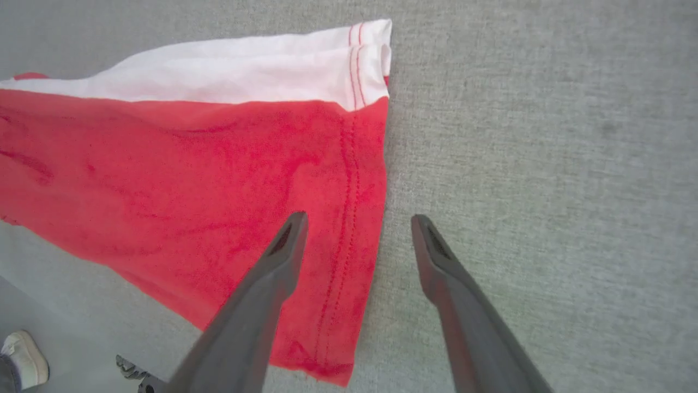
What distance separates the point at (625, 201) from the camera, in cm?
9.2 centimeters
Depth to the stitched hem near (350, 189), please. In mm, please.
124 millimeters
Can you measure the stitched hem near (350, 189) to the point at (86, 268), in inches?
8.9 inches
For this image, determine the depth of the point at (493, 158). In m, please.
0.107 meters
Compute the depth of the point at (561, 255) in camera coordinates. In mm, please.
99 millimeters
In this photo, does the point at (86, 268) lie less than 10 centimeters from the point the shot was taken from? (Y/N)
N
